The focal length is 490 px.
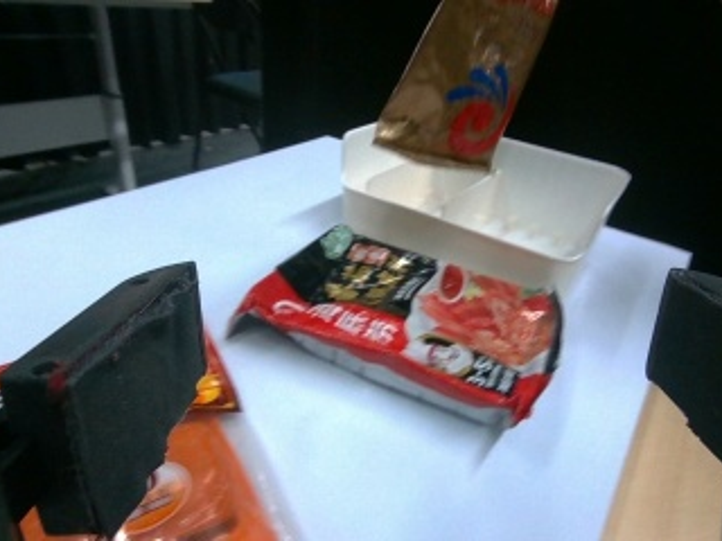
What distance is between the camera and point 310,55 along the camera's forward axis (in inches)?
57.19

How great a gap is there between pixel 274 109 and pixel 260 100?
91 millimetres

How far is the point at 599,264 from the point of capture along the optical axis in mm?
469

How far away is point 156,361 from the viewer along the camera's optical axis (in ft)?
0.25

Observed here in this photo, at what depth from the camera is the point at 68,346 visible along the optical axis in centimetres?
6.3

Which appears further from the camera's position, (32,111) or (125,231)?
(32,111)

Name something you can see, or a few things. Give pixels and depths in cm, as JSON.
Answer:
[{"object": "foil packet", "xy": [468, 77], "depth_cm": 33.2}, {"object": "orange multi-pack", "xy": [174, 497], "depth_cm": 20.9}, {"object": "red snack bag", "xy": [411, 309], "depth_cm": 33.4}, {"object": "white divided tray", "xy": [533, 204], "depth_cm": 48.3}]

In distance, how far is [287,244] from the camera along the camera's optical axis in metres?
0.45

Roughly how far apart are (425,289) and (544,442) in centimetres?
13.7

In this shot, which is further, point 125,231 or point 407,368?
point 125,231

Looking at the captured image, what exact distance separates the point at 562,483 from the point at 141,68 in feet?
8.23

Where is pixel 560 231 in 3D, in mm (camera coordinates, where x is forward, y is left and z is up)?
(478, -199, 39)

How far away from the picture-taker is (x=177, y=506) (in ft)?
0.68

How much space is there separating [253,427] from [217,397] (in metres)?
0.03

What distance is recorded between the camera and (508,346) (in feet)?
1.02

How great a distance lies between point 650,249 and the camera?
509mm

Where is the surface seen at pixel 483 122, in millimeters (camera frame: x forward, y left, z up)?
(346, -88, 105)

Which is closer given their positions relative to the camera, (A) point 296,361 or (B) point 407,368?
(B) point 407,368
